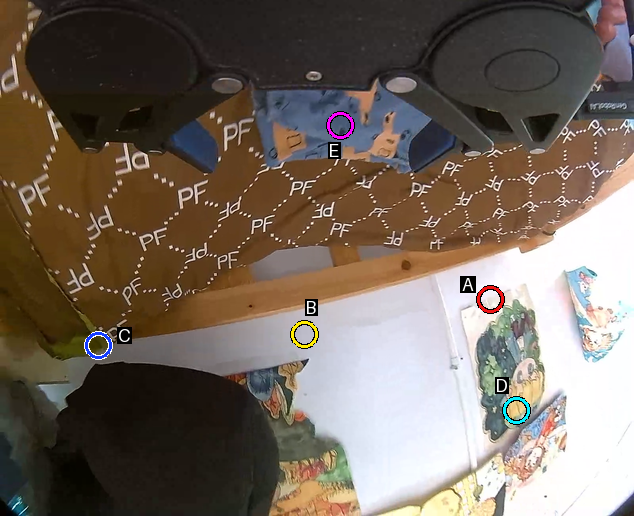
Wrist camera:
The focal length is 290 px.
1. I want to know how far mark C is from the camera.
288 mm.
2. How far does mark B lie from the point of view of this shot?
516 mm.
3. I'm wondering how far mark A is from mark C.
760 mm.
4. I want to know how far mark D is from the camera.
514 mm.
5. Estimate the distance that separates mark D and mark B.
579 mm.
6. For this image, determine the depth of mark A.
599 mm.
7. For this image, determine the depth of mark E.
259 mm.
